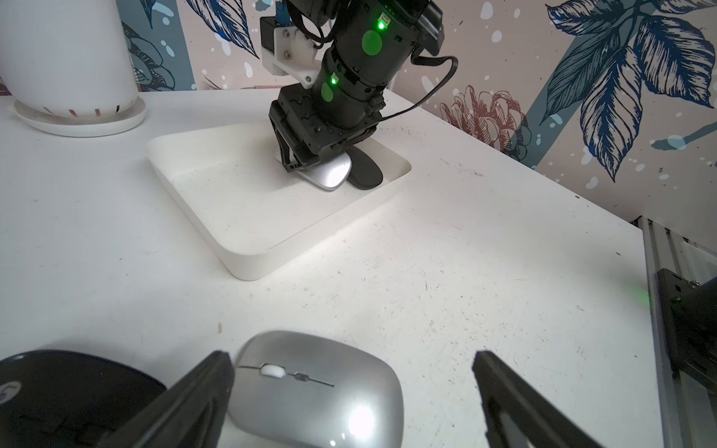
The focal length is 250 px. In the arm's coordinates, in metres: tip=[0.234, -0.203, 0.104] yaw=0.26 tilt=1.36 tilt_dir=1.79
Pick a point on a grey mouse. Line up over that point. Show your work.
Grey mouse: at (314, 392)
Going straight down, the gripper lands at: (325, 422)
Gap right in the image ≈ -0.007 m
Gap up in the image ≈ 0.012 m
Image right, in the arm's axes = (cos(yaw), sin(yaw)) = (cos(0.26), sin(0.26)) = (0.966, 0.257)
Image up, in the arm's axes = (-sin(yaw), cos(yaw)) = (-0.257, 0.966)
Move = gap right * image right + gap up * image up = -0.007 * (0.966, 0.257) + 0.012 * (-0.257, 0.966) = (-0.010, 0.010) m
Target = tip + move = (0.234, -0.203) + (-0.010, 0.010) = (0.224, -0.193) m
Distance to move = sqrt((-0.010)^2 + 0.010^2) = 0.014 m
Lined up to begin with (within 0.02 m)? 0.014 < 0.02, so yes
